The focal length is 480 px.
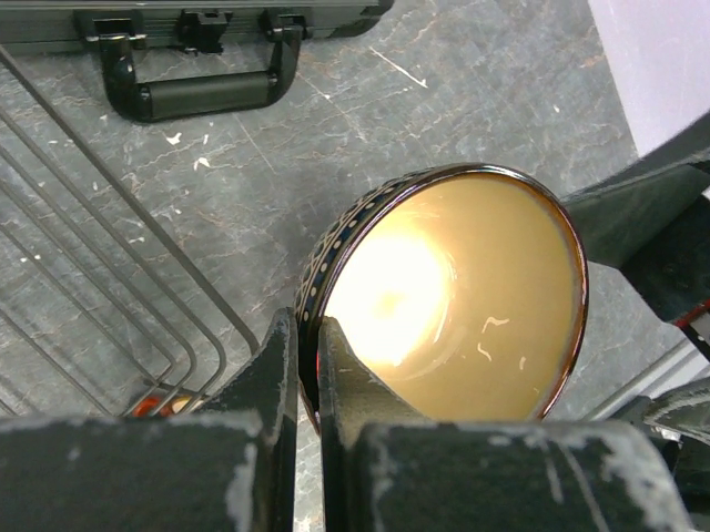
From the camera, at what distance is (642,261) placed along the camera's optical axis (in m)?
0.24

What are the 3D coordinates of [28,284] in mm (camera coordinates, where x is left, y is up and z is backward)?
(191, -11, -266)

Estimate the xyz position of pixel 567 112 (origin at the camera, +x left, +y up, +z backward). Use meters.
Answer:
(-0.252, 0.183, -0.589)

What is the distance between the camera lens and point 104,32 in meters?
0.26

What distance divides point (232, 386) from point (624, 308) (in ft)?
1.99

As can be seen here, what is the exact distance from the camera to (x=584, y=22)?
2.119ft

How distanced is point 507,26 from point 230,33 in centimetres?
36.1

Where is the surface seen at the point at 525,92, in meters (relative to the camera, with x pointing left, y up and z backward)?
(-0.189, 0.195, -0.550)

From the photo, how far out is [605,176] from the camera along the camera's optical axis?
2.003 ft

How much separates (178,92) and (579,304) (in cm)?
26.9

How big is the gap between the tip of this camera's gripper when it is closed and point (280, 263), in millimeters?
212

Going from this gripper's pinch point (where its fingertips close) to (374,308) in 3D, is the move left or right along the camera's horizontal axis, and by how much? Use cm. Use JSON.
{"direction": "right", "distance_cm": 2.0}

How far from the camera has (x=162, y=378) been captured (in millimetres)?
298

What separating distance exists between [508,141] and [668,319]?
333mm

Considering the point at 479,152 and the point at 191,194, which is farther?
the point at 479,152

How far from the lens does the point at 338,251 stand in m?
0.13

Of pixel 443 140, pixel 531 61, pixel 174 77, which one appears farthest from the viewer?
pixel 531 61

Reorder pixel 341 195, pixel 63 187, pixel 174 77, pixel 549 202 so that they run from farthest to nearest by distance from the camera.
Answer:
pixel 341 195 > pixel 174 77 > pixel 63 187 > pixel 549 202

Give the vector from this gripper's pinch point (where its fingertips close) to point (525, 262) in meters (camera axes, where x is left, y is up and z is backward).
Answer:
(-0.074, 0.020, -0.031)

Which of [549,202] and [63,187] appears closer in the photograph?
[549,202]

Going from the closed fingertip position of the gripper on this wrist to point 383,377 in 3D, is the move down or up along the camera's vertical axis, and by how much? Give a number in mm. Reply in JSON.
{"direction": "down", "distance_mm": 25}

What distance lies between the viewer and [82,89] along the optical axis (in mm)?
298

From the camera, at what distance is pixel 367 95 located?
42.6cm

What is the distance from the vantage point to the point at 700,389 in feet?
0.49

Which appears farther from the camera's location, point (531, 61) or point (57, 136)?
point (531, 61)

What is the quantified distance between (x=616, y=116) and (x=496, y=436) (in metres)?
0.73

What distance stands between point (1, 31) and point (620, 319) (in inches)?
24.90
